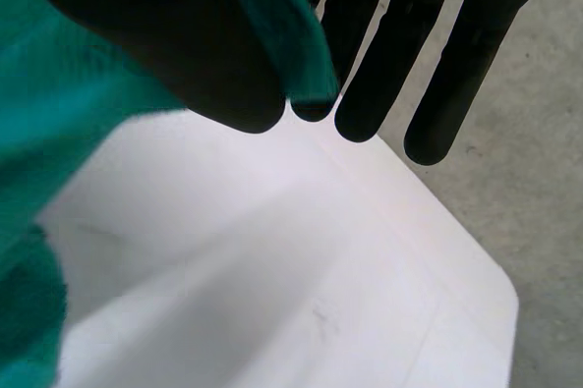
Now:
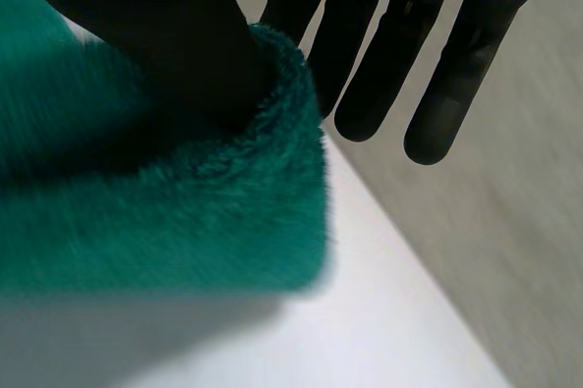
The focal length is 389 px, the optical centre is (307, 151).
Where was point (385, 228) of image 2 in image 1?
hidden
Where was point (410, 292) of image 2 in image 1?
[362, 173]
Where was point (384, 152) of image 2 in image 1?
hidden
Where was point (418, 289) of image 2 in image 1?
[375, 170]
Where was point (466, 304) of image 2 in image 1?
[432, 177]
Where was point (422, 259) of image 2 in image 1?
[390, 144]
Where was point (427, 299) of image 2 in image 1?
[385, 177]
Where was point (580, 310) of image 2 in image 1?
[528, 168]
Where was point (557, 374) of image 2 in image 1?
[513, 224]
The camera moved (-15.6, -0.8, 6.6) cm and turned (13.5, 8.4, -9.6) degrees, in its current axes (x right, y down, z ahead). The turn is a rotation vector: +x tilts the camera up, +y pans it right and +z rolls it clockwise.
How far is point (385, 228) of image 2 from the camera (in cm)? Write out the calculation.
Match in image 1: hidden, so can't triangulate
Depth by eye ≈ 61.6 cm
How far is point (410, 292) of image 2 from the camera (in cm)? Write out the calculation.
Match in image 1: (362, 173)
Lens distortion: small
Corrected for the turn = (362, 173) rotated by (-13.5, -8.4, 9.6) degrees = (293, 272)
Shift in x = 293 − 410 = -117 px
Pixels from centre = 293 − 307 = -14 px
Depth = (focal length × move right − pixels from centre × move ahead) / shift = (389 × (-15.6) − (-14) × 6.6) / (-117) = (-6068.4 − (-92.4)) / (-117) = -5976 / (-117) = 51.1 cm
